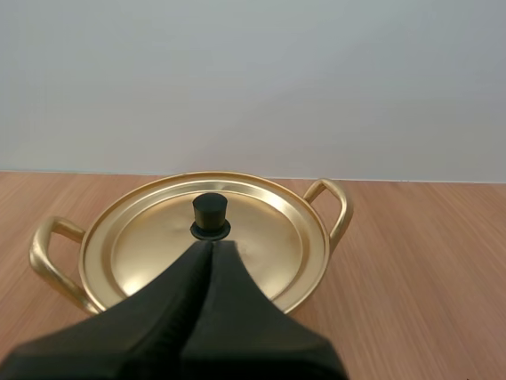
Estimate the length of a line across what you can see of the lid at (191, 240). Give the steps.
Actual size ≈ 16.5 cm
Edges: (85, 239), (328, 243)
Apparent size = √((328 - 85)² + (243 - 239)²) = 243 px
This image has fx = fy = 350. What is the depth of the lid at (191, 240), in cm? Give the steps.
Distance from the camera = focal length × actual size / apparent size = 350 × 16.5 / 243 = 23.8 cm
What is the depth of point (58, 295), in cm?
28.0
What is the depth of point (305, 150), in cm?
43.3
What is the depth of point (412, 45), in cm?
37.1
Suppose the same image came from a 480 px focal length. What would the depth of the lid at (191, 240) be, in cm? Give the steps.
Distance from the camera = focal length × actual size / apparent size = 480 × 16.5 / 243 = 32.6 cm
